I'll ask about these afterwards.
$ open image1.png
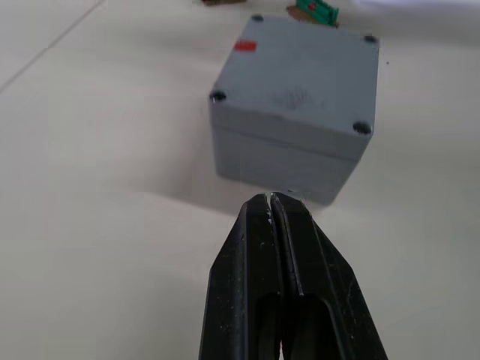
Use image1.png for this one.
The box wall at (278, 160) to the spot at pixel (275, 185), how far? 2.0 cm
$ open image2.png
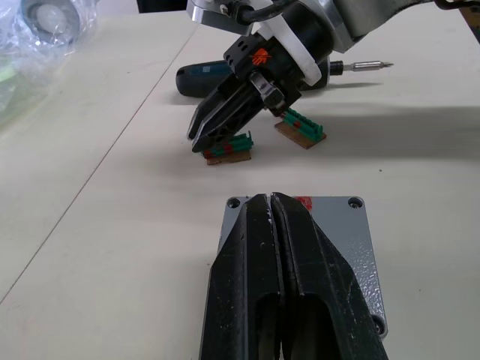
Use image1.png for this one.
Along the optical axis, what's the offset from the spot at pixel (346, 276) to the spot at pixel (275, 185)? 9.7 cm
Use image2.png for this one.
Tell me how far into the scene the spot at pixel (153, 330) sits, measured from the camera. 17.3 cm
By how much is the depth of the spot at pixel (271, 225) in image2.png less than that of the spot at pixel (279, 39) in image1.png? 8.2 cm
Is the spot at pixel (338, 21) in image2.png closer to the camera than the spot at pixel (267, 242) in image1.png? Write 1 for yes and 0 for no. 0
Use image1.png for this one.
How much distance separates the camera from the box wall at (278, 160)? 14.3 cm
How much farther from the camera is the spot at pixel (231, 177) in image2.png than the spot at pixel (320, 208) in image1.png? 9.3 cm
